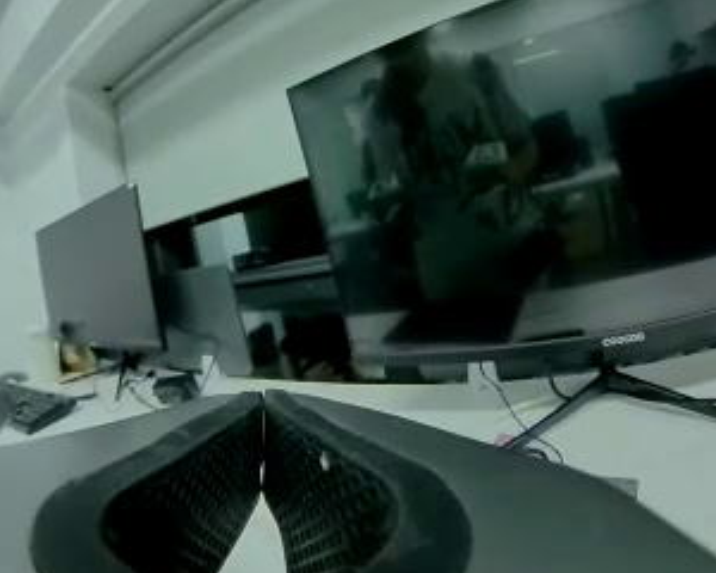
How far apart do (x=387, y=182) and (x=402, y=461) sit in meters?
0.339

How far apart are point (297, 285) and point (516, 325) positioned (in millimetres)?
725

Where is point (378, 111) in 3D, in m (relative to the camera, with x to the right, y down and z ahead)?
(0.028, -0.185, 0.363)

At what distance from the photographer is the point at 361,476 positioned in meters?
0.076

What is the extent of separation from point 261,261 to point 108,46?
87.6 centimetres

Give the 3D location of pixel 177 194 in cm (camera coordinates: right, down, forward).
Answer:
(-57.8, -29.1, 104.1)

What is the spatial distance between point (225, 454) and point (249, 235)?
41.22 inches

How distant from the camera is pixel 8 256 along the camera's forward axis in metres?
1.208

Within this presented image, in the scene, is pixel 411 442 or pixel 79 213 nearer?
pixel 411 442

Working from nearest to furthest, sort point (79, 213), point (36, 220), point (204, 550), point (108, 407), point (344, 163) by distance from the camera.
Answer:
point (204, 550)
point (344, 163)
point (108, 407)
point (79, 213)
point (36, 220)

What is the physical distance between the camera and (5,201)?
46.77 inches

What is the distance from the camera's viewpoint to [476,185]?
35.4 centimetres

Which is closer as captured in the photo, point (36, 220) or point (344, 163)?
point (344, 163)

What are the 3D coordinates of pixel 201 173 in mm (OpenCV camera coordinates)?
(-468, -341, 985)

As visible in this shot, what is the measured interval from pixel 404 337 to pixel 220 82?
907mm

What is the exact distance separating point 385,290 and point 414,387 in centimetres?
23.6

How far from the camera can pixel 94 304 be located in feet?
2.382

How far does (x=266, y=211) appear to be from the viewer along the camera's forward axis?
102.9cm

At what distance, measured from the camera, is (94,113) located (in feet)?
3.266

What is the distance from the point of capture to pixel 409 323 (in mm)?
420

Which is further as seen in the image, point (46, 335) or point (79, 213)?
point (46, 335)

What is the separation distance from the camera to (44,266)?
2.666ft

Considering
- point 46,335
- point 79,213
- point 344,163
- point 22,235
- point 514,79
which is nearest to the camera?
point 514,79
